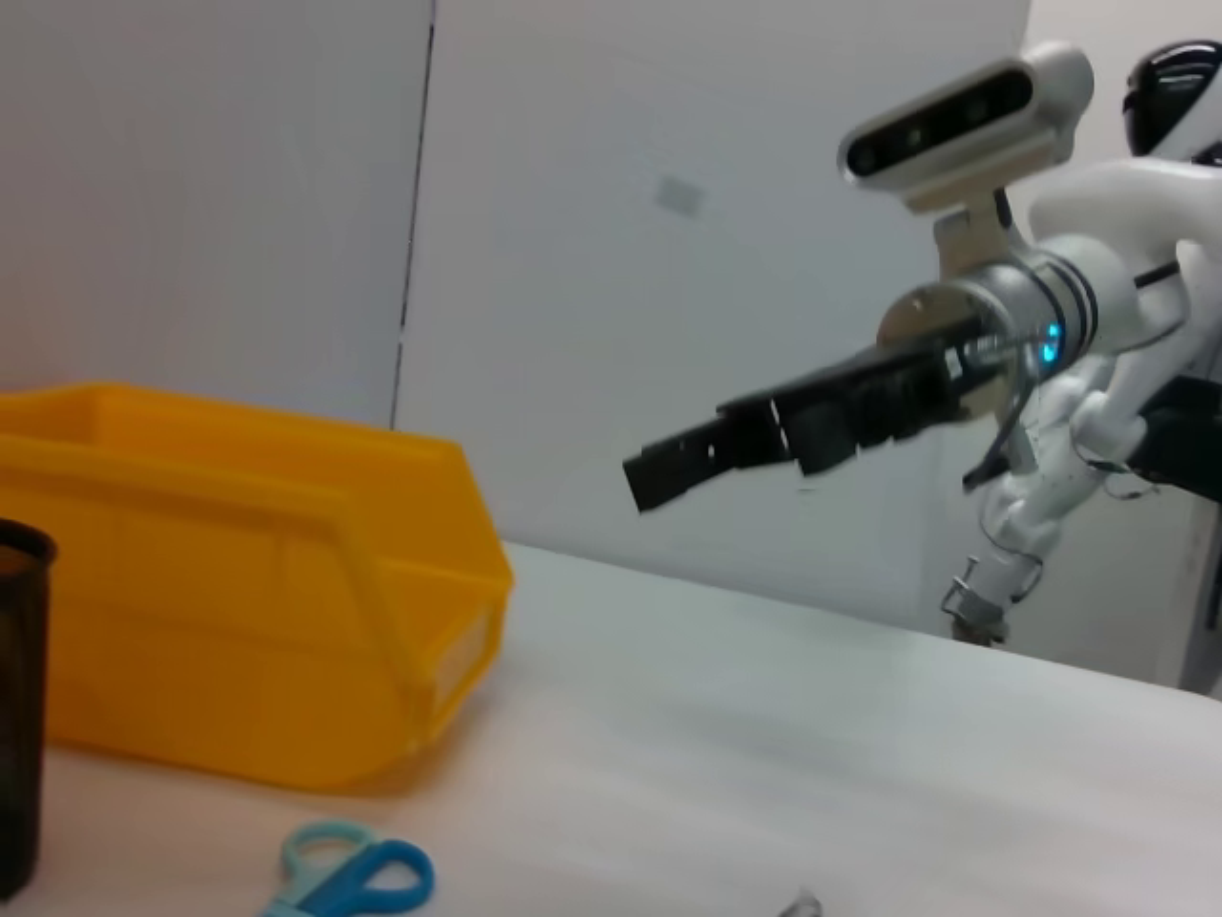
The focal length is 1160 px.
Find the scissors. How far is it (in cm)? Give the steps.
Location: (333, 889)
Opposite edges: (285, 869), (432, 869)
Size in pixels = 432 − 285 = 147 px
Actual size ≈ 4.8 cm
Depth = focal length × actual size ÷ size in pixels = 1160 × 4.8 ÷ 147 = 37.9 cm
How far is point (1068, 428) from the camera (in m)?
1.857
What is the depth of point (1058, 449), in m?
1.856
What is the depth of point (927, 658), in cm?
71.8
